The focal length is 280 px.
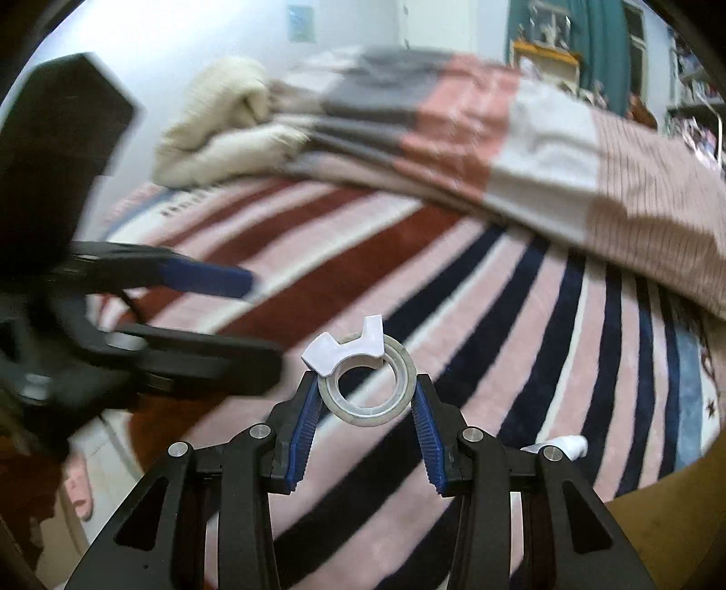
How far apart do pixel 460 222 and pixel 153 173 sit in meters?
0.722

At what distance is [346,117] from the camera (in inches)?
17.34

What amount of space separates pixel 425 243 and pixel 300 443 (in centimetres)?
31.6

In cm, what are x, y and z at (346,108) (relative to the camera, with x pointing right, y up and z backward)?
(-2.9, 38.1, -43.1)

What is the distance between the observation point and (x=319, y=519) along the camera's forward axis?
0.141 metres

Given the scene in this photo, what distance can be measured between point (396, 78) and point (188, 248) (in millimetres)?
499

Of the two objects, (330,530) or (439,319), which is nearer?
(330,530)

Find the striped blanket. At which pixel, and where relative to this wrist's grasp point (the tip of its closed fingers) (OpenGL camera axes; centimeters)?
(477, 327), offset (10.8, 2.0, -12.1)

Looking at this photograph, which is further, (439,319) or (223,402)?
(439,319)

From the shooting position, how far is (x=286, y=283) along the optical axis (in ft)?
0.959

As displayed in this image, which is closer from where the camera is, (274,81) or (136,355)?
(136,355)

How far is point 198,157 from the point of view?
49.3 cm

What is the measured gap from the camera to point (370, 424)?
0.106 m

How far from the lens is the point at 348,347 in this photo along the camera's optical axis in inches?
4.57

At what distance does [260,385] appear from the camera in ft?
0.252

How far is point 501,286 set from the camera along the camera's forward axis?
0.956 feet

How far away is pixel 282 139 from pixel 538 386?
568 mm

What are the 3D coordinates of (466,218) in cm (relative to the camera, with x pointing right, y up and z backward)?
(16.2, 14.2, -39.7)

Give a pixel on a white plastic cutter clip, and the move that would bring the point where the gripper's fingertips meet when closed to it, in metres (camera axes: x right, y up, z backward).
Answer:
[350, 347], offset (-0.006, 0.021, 0.014)

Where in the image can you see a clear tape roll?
(402,363)
